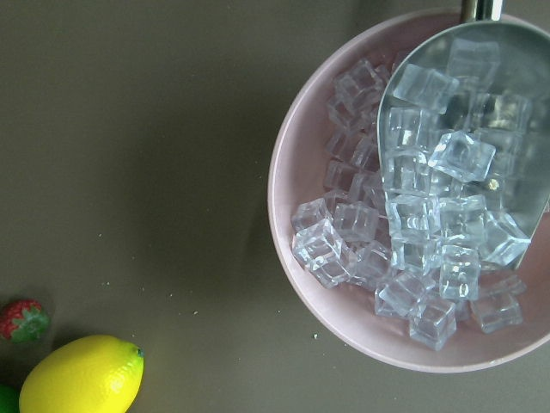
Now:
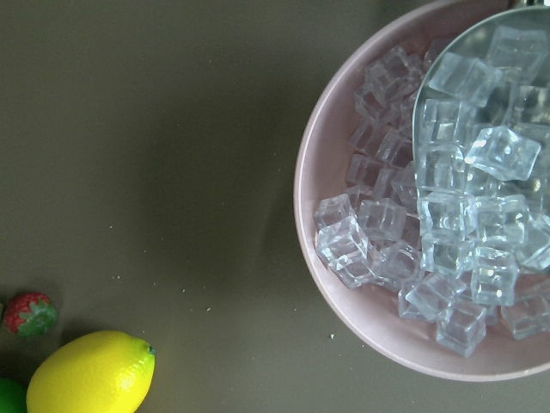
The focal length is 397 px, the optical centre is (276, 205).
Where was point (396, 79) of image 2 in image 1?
[363, 89]
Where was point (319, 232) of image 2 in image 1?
[296, 235]
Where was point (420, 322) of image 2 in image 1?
[395, 319]
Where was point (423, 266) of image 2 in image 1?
[393, 264]
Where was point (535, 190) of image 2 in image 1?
[493, 190]
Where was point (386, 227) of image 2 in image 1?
[359, 229]
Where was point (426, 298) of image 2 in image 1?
[399, 296]
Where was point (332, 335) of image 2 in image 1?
[315, 336]
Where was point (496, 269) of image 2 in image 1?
[461, 266]
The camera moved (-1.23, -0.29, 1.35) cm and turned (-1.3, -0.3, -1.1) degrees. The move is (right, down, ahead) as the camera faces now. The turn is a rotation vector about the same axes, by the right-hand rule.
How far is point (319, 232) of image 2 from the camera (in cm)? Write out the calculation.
Match in image 1: (296, 235)
Lens distortion: small
Without the rotation = (296, 235) rotated by (1.3, 0.3, 1.1) degrees = (298, 226)
Shift in x = 298 - 319 = -21 px
Pixels from centre = 298 - 276 = 22 px
Depth = (focal length * move right - pixels from centre * move ahead) / shift = (397 * (-1.23) - 22 * 1.35) / (-21) = (-488.31 - 29.7) / (-21) = -518.01 / (-21) = 24.7 cm
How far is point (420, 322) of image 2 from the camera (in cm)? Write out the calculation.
Match in image 1: (395, 319)
Lens distortion: small
Without the rotation = (395, 319) rotated by (1.3, 0.3, 1.1) degrees = (394, 312)
Shift in x = 394 - 420 = -26 px
Pixels from centre = 394 - 276 = 118 px
Depth = (focal length * move right - pixels from centre * move ahead) / shift = (397 * (-1.23) - 118 * 1.35) / (-26) = (-488.31 - 159.3) / (-26) = -647.61 / (-26) = 24.9 cm
